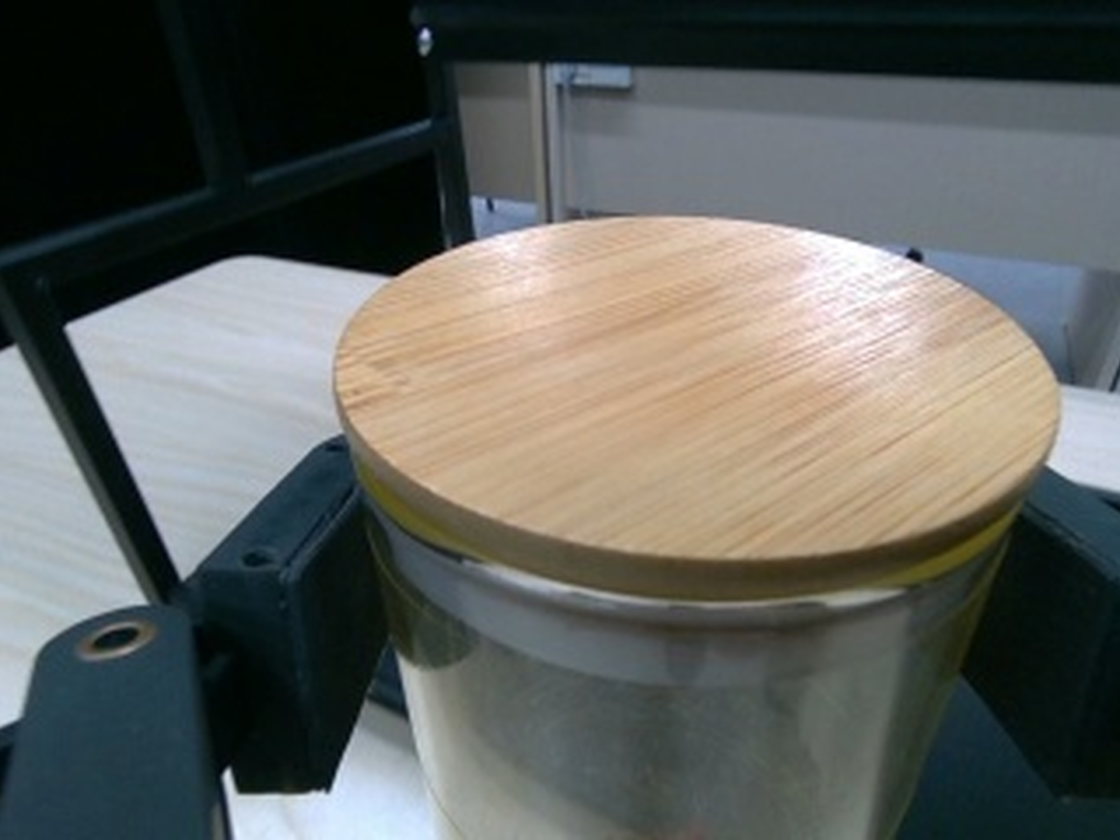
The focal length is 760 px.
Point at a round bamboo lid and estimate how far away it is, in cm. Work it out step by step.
Location: (708, 411)
Edges: (341, 409), (1055, 409)
Span in the image = 1055 - 341 = 714 px
Actual span ≈ 6.0 cm
Distance from the camera = focal length · actual span / span in the image = 760 · 6.0 / 714 = 6.4 cm
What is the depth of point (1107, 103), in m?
1.250
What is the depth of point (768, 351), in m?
0.071
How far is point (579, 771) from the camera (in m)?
0.062
